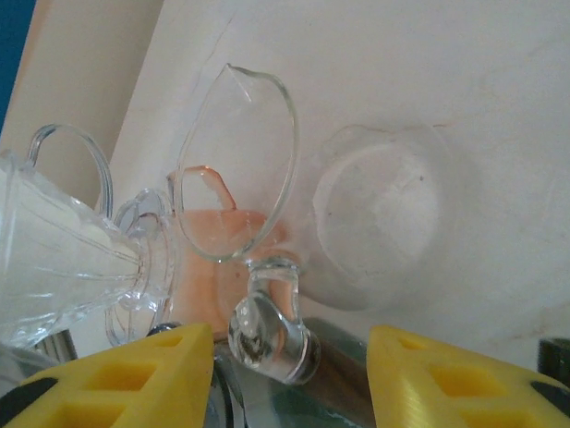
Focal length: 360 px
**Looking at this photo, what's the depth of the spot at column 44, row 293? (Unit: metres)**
0.155m

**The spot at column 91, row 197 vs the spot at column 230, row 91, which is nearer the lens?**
the spot at column 230, row 91

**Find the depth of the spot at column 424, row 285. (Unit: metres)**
0.188m

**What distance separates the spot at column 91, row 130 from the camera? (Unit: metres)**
0.586m

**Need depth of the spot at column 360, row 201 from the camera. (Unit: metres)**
0.224m

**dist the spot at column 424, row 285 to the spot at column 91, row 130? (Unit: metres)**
0.581m

